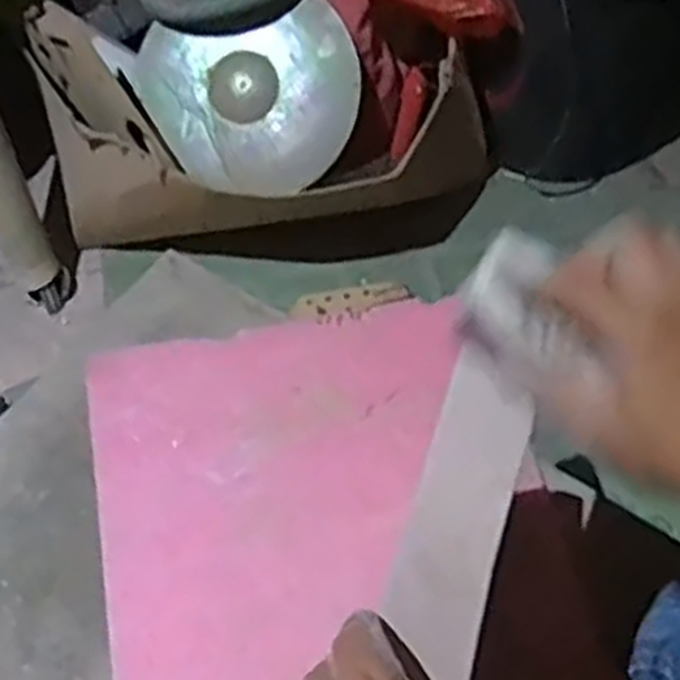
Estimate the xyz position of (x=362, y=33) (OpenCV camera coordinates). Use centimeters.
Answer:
(2.9, -39.2, 123.6)

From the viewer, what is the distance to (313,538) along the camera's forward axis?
705mm

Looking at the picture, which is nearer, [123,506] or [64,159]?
[123,506]

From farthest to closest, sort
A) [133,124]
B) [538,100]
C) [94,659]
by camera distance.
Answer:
[538,100]
[133,124]
[94,659]

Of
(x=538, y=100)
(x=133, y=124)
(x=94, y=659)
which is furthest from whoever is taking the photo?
(x=538, y=100)

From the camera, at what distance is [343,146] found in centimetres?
121.9

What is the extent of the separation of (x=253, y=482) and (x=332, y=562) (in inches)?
3.38

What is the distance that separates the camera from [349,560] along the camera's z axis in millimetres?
700

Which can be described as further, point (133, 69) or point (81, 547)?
point (133, 69)

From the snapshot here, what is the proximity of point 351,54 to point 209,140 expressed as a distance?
8.24 inches

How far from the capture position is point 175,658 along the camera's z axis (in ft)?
2.118

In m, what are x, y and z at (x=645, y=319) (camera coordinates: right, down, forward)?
(0.128, -0.008, 0.405)

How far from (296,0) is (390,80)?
16.2 centimetres

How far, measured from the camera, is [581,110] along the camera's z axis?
4.424 ft

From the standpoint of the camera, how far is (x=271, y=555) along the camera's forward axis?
2.270 ft

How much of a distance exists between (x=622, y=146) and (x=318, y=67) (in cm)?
49.4

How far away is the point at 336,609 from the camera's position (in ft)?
2.224

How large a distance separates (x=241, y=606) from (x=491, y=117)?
949 mm

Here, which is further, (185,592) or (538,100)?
(538,100)

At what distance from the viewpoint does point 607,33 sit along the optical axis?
123.8 cm

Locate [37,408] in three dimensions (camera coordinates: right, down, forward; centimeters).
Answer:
(-24.5, 5.5, 75.9)

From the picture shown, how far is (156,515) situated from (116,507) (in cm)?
3.2

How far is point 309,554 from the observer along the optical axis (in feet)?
2.288
